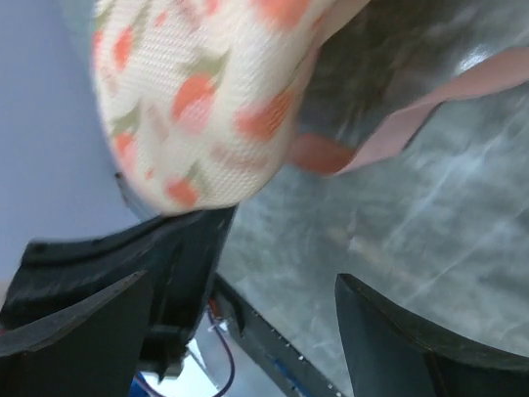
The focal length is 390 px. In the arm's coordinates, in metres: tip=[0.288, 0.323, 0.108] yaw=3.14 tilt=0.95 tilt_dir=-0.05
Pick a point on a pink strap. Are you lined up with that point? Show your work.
Pink strap: pixel (508, 68)
Where the gripper would land if lowered straight down: (395, 190)
Gap right in the image ≈ 0.023 m
Gap up in the image ≈ 0.067 m
Image right, in the arm's axes = (cos(yaw), sin(yaw)) = (cos(3.14), sin(3.14)) = (-1.000, 0.002)
Image up, in the arm's axes = (-sin(yaw), cos(yaw)) = (-0.002, -1.000)
Move = gap right × image right + gap up × image up = 0.023 × (-1.000, 0.002) + 0.067 × (-0.002, -1.000) = (-0.023, -0.067) m
Target = tip + move = (0.288, 0.323) + (-0.023, -0.067) = (0.265, 0.256) m
Length of the move = √((-0.023)² + (-0.067)²) = 0.071 m
Lined up (within 0.02 m)? 0.071 ≥ 0.02, so no
